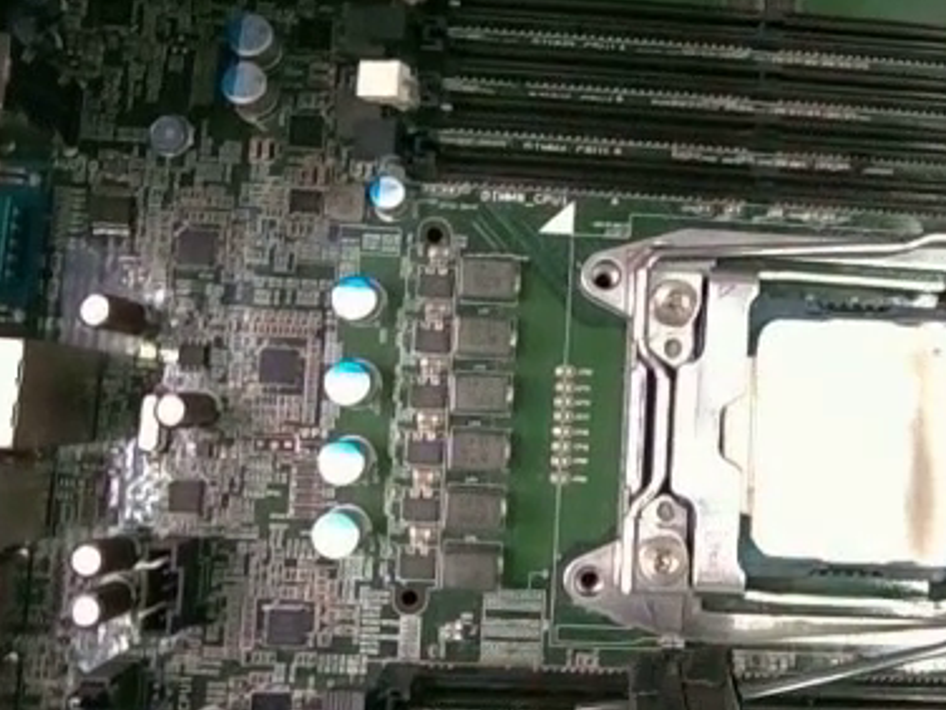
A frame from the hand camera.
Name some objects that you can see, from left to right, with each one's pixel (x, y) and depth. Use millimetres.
blue silver capacitor: [247, 89], 179 mm
blue silver capacitor: [250, 36], 180 mm
blue silver capacitor: [340, 532], 172 mm
blue silver capacitor: [343, 462], 174 mm
blue silver capacitor: [348, 383], 175 mm
blue silver capacitor: [353, 298], 176 mm
blue silver capacitor: [388, 197], 179 mm

